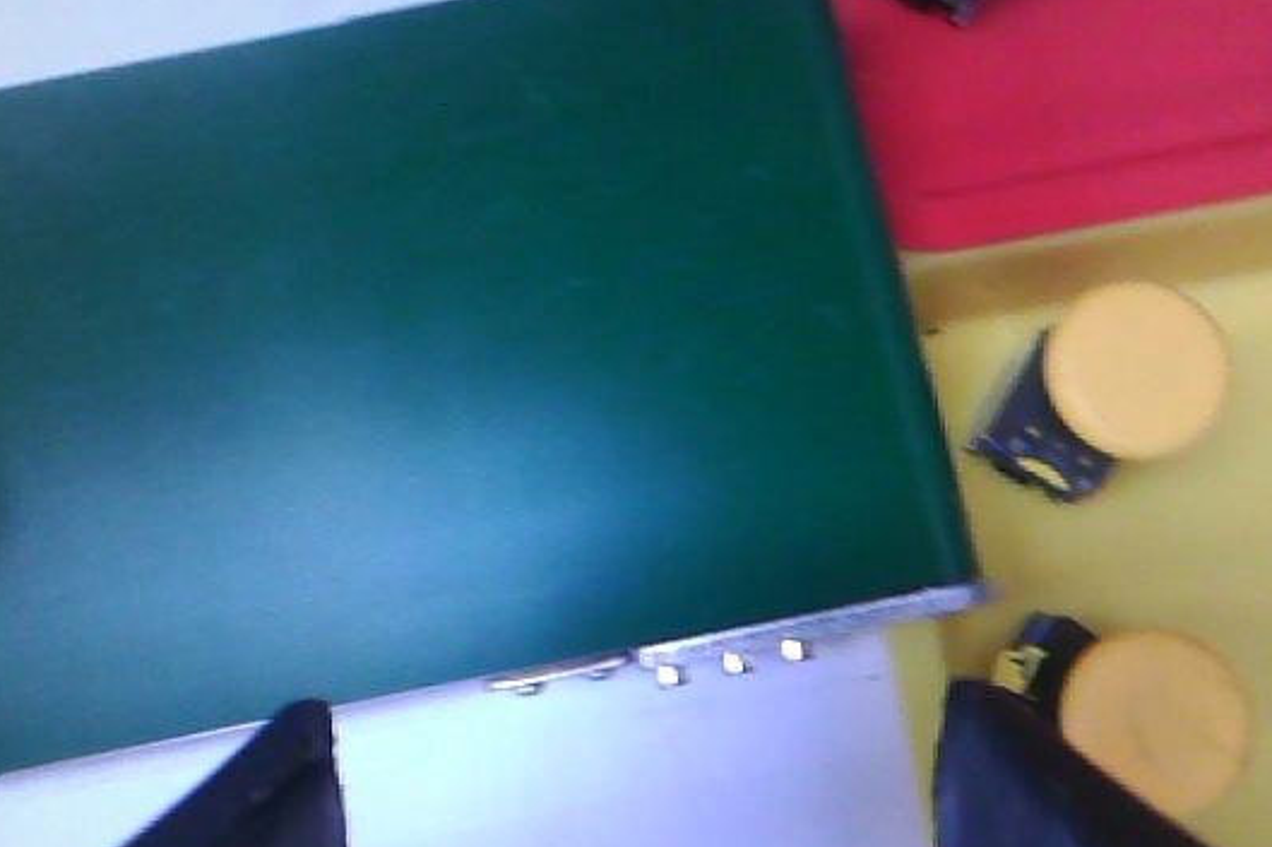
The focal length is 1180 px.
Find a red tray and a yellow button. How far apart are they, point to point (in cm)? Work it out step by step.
Red tray: pixel (1155, 61), depth ≈ 33.9 cm
Yellow button: pixel (1138, 366), depth ≈ 25.0 cm
Difference in the image plane ≈ 10.2 cm
Depth difference = 33.9 − 25.0 = 8.9 cm
Total distance = √(difference in the image plane² + depth difference²) = √(10.2² + 8.9²) = 13.5 cm
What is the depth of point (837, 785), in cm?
31.6
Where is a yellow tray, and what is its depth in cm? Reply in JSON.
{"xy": [1261, 542], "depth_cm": 32.2}
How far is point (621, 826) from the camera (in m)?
0.31
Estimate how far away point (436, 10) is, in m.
0.27
